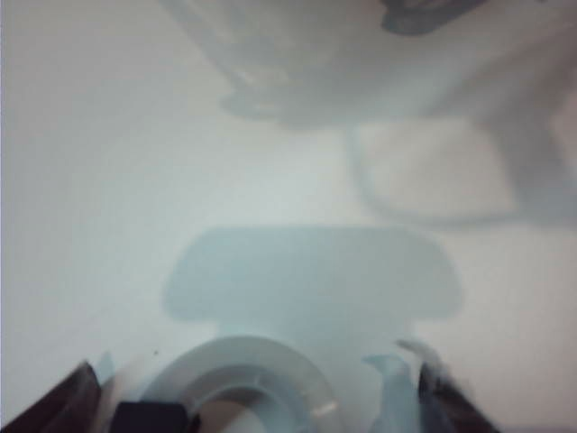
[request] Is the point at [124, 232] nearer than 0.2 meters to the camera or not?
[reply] Yes
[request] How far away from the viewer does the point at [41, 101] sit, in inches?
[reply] 5.6 inches
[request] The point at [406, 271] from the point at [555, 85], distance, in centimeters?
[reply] 9.6 centimeters
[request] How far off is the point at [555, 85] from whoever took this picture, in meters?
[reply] 0.152 meters
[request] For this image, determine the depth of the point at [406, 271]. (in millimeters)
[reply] 122 millimeters
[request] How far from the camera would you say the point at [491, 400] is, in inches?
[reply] 4.2 inches
